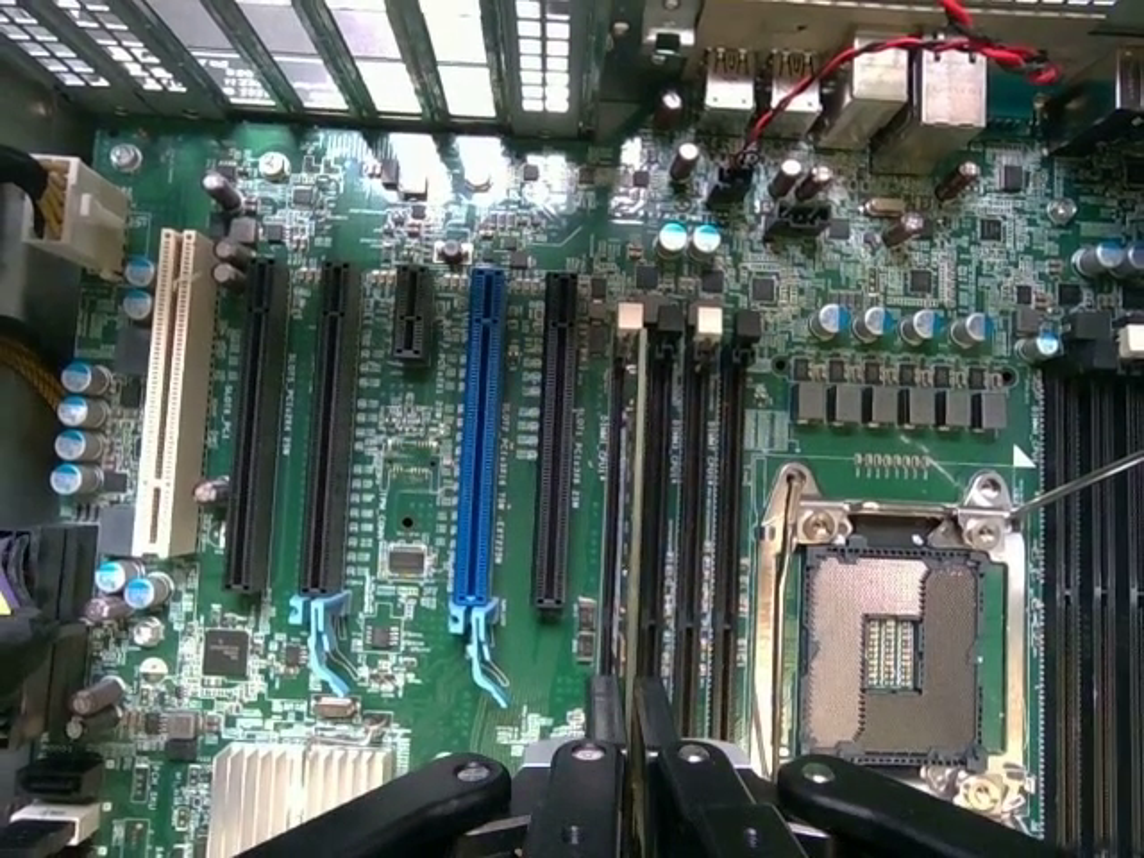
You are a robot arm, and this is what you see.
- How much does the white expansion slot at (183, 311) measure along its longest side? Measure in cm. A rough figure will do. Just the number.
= 9
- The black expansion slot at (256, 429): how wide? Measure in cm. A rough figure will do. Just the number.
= 1
